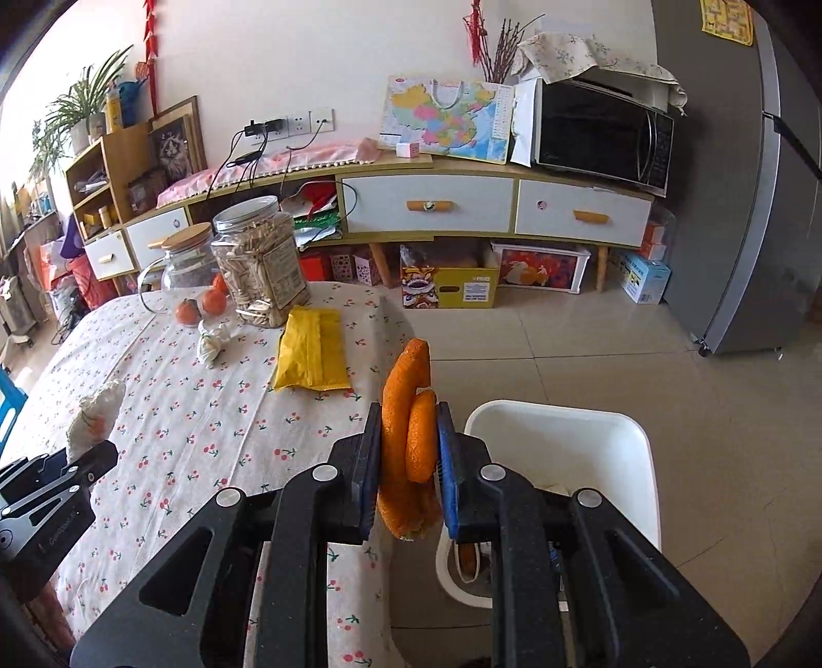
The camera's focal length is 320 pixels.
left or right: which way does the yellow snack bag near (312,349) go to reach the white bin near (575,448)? right
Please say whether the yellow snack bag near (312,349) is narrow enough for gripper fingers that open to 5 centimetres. no
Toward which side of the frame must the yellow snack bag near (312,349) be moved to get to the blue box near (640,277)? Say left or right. right
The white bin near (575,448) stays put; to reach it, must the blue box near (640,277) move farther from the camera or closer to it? closer
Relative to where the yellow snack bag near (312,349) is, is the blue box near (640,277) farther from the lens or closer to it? farther
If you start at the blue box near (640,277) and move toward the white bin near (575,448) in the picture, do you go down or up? down
